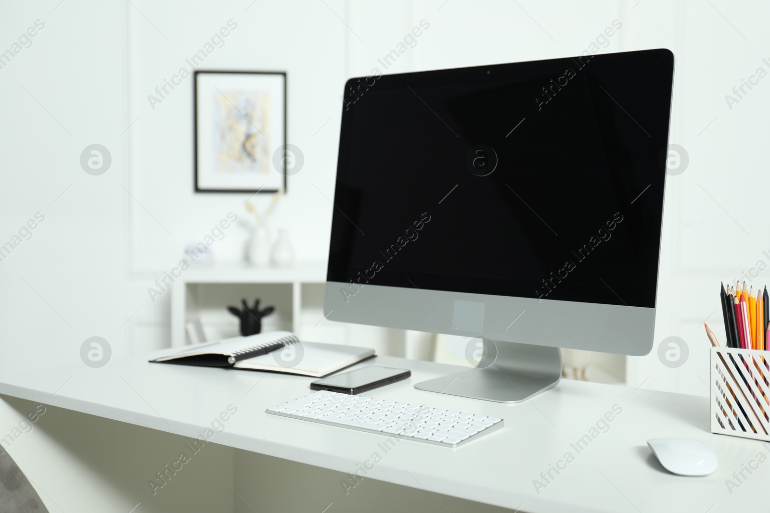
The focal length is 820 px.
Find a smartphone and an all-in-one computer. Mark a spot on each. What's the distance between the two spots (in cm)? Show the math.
Smartphone: at (361, 379), depth ≈ 113.8 cm
All-in-one computer: at (506, 212), depth ≈ 112.8 cm
Gap across the image ≈ 30.5 cm
Depth gap = 113.8 - 112.8 = 1.0 cm
Straight-line distance = √(gap across the image² + depth gap²) = √(30.5² + 1.0²) = 30.5 cm
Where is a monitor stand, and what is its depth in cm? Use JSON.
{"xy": [504, 374], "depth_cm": 118.2}
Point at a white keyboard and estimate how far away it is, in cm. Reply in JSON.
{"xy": [388, 418], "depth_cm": 96.0}
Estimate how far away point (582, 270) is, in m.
1.066
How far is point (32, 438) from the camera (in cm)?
111.8
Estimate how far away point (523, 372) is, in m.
1.175
